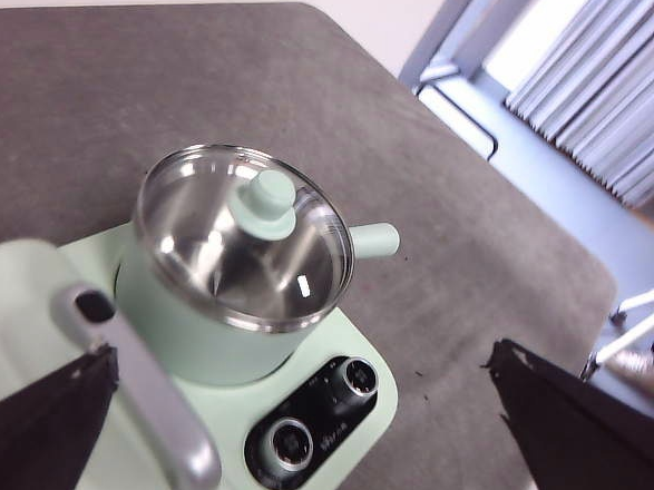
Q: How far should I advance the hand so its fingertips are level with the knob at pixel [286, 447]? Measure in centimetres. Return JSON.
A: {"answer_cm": 16}
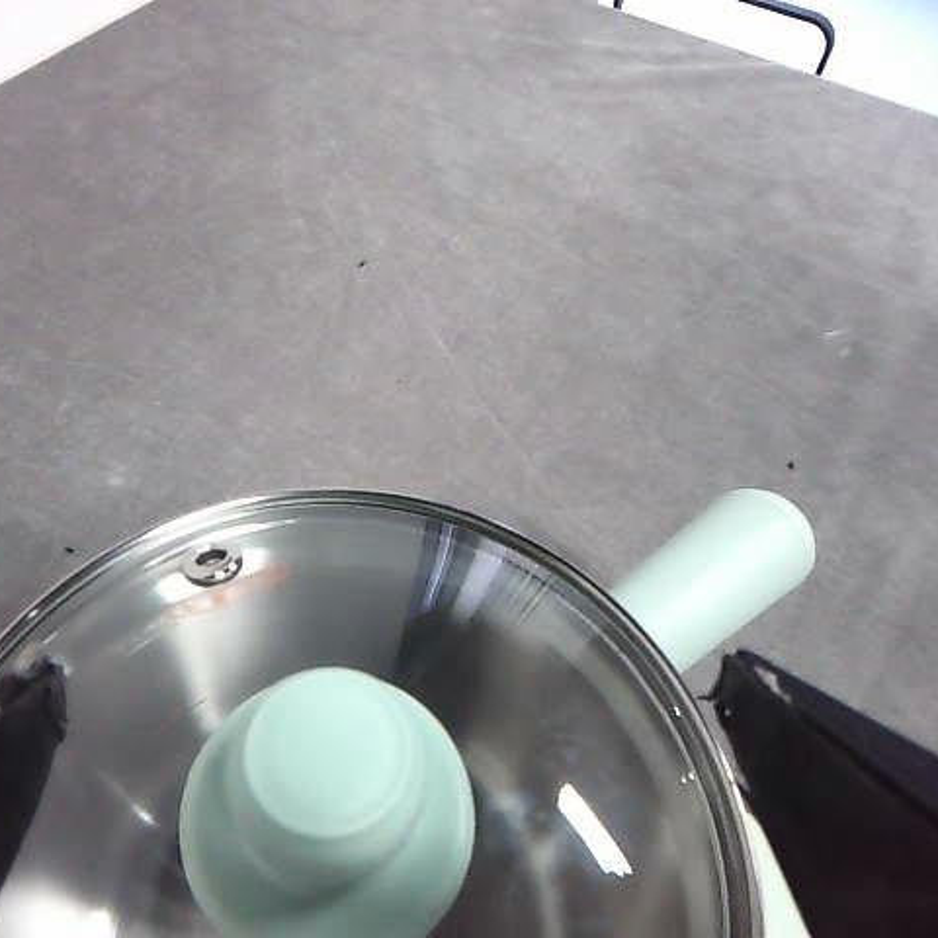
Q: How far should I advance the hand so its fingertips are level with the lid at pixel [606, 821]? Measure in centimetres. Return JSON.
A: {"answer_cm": 4}
